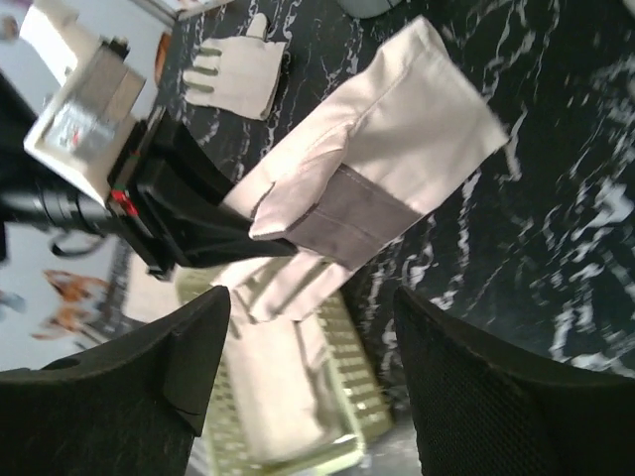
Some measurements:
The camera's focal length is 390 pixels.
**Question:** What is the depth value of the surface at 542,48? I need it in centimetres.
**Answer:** 39.7 centimetres

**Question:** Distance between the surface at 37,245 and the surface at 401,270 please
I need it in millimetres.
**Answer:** 733 millimetres

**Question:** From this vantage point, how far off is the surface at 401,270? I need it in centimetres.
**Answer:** 44.4 centimetres

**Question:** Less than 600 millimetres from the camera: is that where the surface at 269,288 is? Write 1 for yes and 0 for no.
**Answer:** 1

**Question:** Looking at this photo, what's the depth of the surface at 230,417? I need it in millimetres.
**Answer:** 494 millimetres

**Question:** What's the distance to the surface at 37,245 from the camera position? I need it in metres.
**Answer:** 0.769 metres

